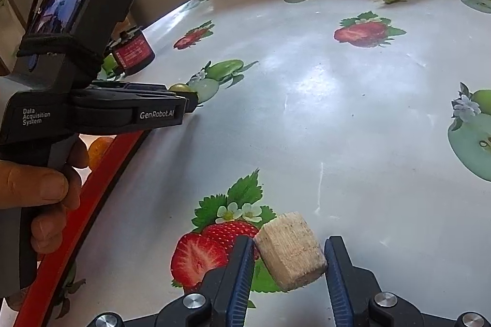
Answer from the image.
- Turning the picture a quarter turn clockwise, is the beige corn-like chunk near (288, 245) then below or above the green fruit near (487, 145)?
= above
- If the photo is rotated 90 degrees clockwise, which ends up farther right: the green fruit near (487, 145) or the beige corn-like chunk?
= the green fruit
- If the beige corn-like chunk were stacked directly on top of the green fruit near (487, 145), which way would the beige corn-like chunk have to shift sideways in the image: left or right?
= right
